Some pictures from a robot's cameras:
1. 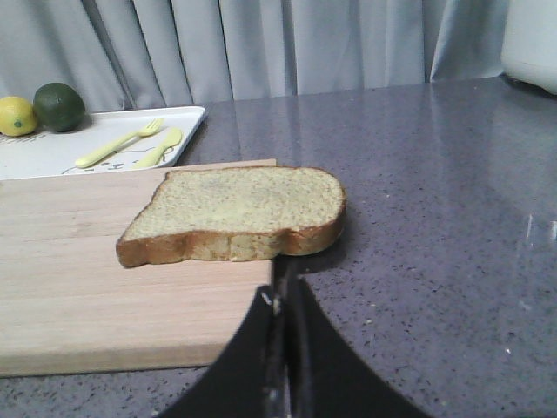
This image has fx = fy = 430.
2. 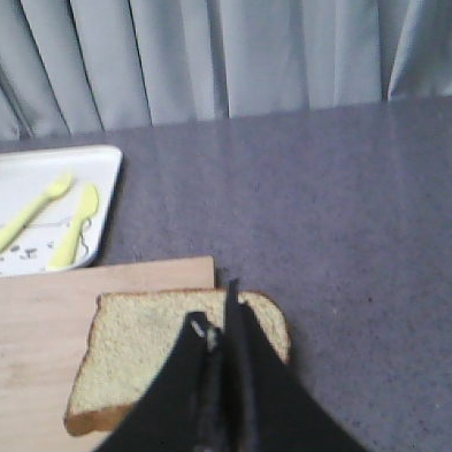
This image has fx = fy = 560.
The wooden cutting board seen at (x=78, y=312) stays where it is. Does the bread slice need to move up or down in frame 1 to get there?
Down
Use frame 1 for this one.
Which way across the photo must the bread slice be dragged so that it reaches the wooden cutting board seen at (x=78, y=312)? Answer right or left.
Left
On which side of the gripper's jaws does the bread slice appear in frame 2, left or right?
Left
